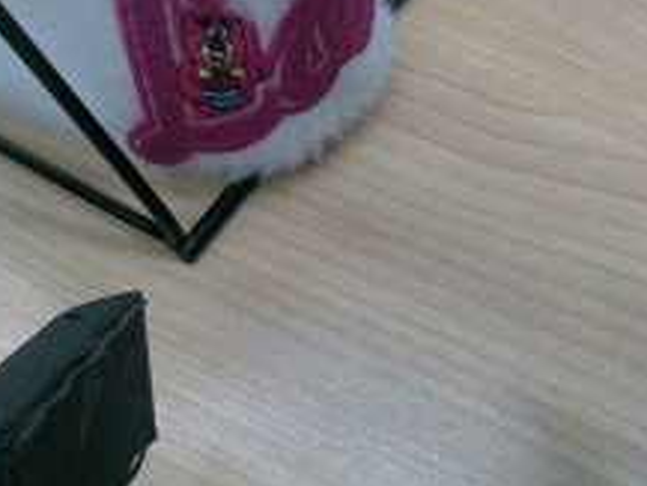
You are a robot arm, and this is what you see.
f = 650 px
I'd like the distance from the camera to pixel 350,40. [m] Pixel 350,40 has a depth from the camera of 0.136 metres.
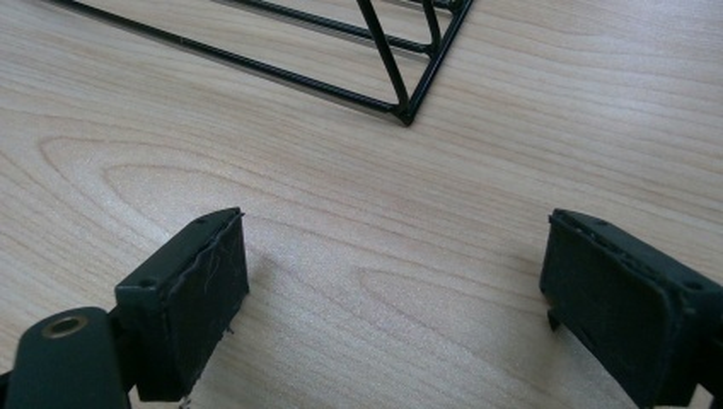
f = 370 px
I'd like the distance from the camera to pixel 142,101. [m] Pixel 142,101 has a depth from the camera of 0.134 metres.
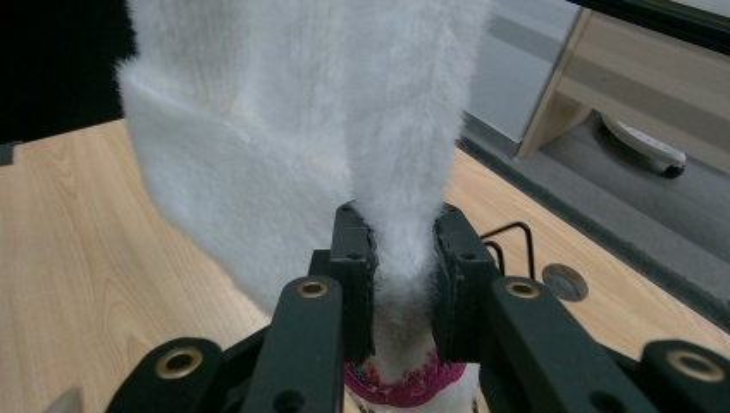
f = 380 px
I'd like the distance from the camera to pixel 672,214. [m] Pixel 672,214 has a depth from the camera of 1.363 metres.
